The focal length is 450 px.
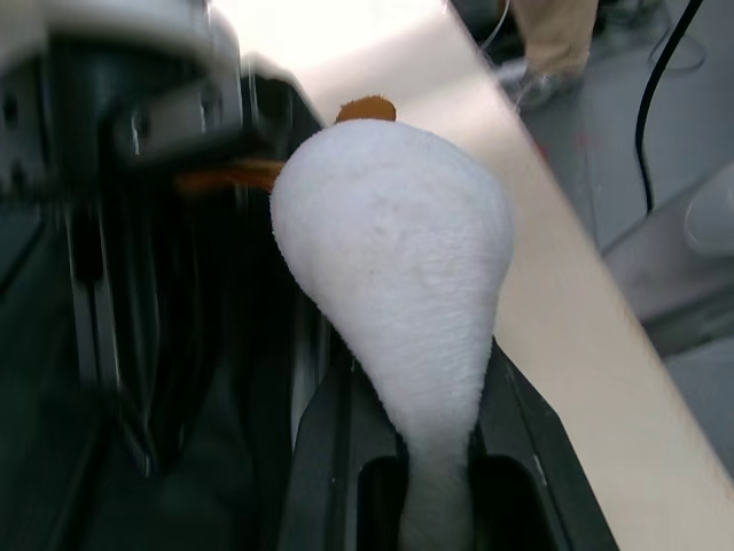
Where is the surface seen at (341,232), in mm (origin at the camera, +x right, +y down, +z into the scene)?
(-4, -6, 65)

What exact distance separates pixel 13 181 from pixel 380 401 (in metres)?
0.097

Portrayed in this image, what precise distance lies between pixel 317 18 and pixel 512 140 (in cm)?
16.3

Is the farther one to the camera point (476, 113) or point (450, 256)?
point (476, 113)

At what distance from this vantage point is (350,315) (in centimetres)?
6.5

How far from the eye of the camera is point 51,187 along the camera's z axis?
0.099 m

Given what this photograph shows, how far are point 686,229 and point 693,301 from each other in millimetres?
53

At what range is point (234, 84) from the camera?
0.092m

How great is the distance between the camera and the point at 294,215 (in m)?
0.071

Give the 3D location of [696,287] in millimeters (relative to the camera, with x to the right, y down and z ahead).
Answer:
(237, 9, 320)

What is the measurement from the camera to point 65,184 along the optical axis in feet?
0.326

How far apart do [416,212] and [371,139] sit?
16mm

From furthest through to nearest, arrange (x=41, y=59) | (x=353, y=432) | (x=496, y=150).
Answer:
(x=496, y=150), (x=41, y=59), (x=353, y=432)

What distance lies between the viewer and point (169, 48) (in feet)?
0.353

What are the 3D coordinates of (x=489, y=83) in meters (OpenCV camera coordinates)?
(0.068, -0.106, 0.250)

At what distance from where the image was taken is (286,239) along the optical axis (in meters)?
0.073

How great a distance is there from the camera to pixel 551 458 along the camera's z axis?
5.8 cm

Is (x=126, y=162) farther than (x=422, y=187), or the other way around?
(x=126, y=162)

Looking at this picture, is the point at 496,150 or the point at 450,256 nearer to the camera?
the point at 450,256

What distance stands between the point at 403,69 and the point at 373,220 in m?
0.230

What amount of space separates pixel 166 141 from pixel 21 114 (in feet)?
0.107

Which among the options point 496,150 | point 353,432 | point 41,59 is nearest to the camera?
point 353,432

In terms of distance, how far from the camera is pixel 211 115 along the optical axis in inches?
3.69
